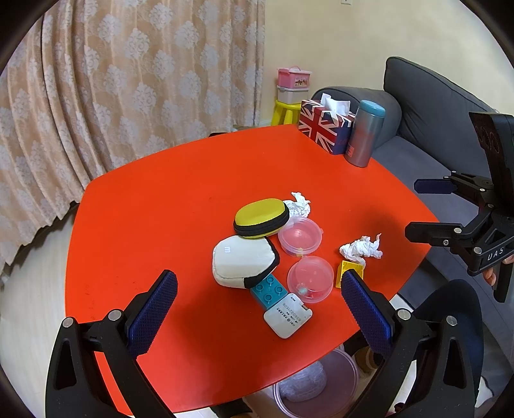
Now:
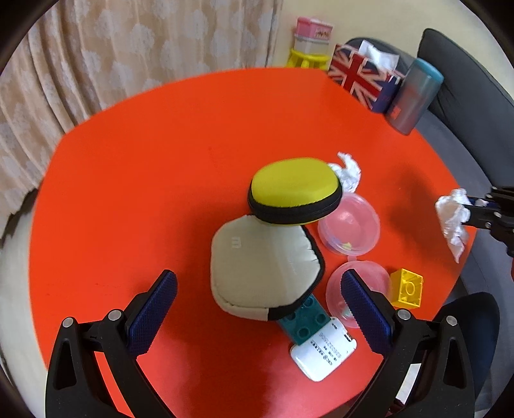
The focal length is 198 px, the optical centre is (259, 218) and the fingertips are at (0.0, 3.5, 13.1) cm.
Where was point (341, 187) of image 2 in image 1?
[288, 211]
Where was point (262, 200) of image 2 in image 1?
[239, 223]
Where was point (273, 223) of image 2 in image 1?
[247, 236]
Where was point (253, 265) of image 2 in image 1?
[236, 259]
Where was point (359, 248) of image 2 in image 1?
[307, 250]
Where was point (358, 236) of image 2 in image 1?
[307, 243]
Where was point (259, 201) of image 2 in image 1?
[237, 224]
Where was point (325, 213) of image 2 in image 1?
[276, 227]
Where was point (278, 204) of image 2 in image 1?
[247, 223]
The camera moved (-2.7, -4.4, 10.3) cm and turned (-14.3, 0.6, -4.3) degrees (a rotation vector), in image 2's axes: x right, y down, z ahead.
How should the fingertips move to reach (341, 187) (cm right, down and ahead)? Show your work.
In image 1: (288, 211)
Lens distortion: too large to triangulate
Depth by eye ≈ 14.3 cm
Right of the camera ≈ 6.4 cm
Down from the camera ≈ -2.4 cm
From the fingertips = (right, down, depth) - fingertips = (6.4, -2.4, 14.3) - (0.0, 3.5, 13.1) = (6.4, -5.9, 1.2) cm
Between the fingers? no
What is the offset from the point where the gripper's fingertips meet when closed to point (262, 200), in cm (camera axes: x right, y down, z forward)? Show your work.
In image 1: (239, 223)
Lens distortion: small
With the camera's turn undone = (239, 223) rotated by (14.3, -0.6, 4.3) degrees = (238, 171)
Disparity in y = 171 - 200 = -29 px
Pixels from centre = 171 - 218 = -47 px
Depth = (focal length · move down - pixels from centre · move ahead) / disparity = (198 · (-4.4) - (-47) · 10.3) / (-29) = (-871.2 - (-484.1)) / (-29) = -387.1 / (-29) = 13.3 cm
Right of the camera = (x - centre x) · depth / focal length = (262 - 259) · 13.3 / 198 = 0.2 cm
Down from the camera = (y - centre y) · depth / focal length = (200 - 218) · 13.3 / 198 = -1.2 cm
From the fingertips = (right, down, depth) - fingertips = (0.2, -1.2, 13.3) - (0.0, 3.5, 13.1) = (0.2, -4.7, 0.2) cm
Between the fingers? no
